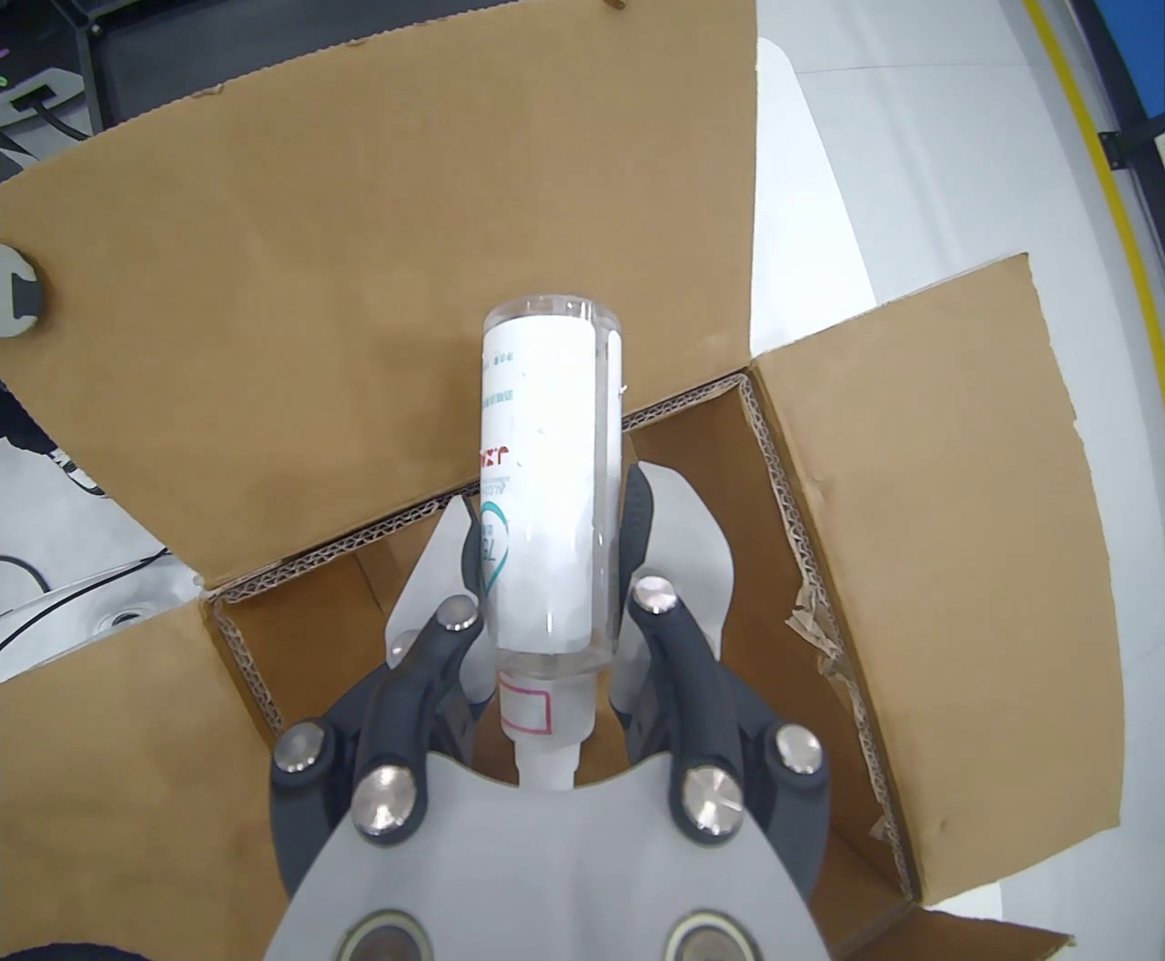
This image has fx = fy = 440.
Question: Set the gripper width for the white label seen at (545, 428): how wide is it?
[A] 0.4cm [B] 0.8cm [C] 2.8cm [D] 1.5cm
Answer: C

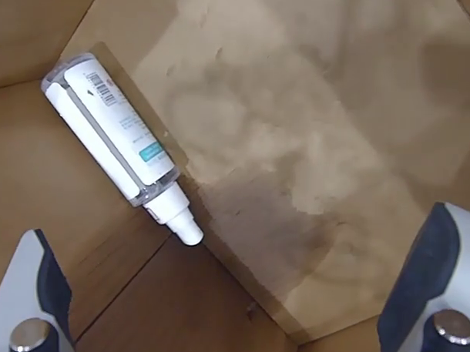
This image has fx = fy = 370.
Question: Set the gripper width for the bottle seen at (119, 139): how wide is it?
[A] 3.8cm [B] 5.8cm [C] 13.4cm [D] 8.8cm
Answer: A

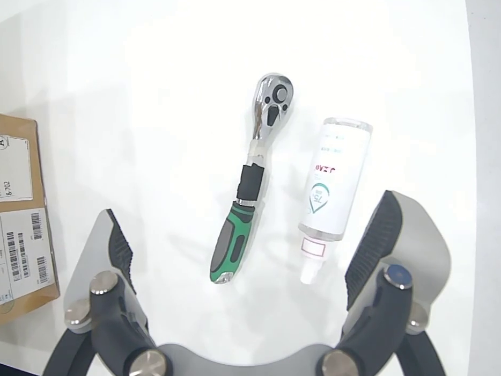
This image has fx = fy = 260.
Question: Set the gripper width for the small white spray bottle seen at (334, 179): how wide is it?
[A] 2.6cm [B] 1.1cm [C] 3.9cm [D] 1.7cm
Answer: C

